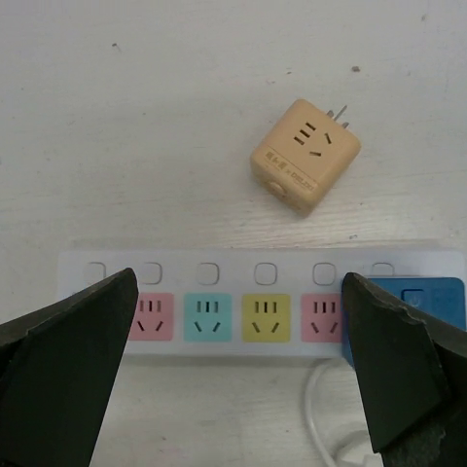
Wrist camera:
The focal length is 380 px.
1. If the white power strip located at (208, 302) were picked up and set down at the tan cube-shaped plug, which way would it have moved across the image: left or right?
right
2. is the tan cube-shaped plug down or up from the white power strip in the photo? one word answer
up
